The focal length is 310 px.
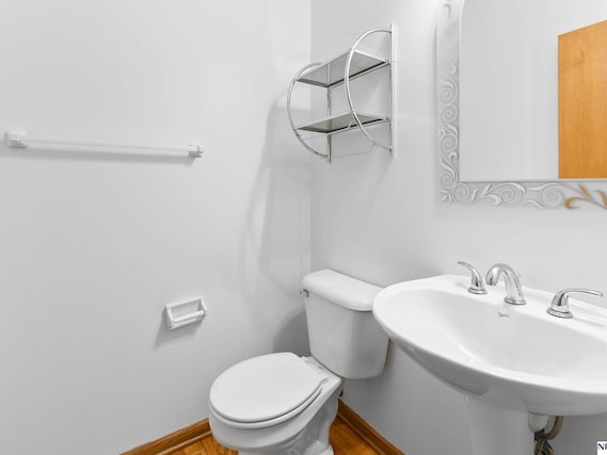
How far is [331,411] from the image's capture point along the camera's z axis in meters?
1.28

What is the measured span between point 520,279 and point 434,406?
563 millimetres

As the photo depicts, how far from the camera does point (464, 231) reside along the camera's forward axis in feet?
3.21

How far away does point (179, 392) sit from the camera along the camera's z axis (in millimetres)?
1360

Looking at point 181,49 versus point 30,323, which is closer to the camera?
point 30,323

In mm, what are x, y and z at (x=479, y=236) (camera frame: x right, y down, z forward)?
(546, 26, 942)

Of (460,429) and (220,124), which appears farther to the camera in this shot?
(220,124)

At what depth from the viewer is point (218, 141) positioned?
4.54 feet

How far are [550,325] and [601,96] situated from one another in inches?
21.4

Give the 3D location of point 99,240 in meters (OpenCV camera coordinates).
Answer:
(-0.76, 0.05, 1.16)

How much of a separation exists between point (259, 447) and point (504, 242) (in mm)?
993

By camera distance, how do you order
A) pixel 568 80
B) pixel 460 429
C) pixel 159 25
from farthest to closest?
1. pixel 159 25
2. pixel 460 429
3. pixel 568 80

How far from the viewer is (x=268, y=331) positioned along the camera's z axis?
159cm

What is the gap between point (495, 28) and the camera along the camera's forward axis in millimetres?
873

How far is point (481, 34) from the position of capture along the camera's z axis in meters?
0.90

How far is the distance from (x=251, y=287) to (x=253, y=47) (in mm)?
1151

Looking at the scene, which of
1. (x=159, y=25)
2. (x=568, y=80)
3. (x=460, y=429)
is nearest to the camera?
(x=568, y=80)

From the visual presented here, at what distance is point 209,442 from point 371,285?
3.38 ft

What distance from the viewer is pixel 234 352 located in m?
1.49

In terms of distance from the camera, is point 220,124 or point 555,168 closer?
point 555,168

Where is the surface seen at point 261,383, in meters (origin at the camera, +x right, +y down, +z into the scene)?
(-0.16, 0.59, 1.16)

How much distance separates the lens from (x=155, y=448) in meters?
1.31

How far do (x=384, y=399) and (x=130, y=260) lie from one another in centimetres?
120
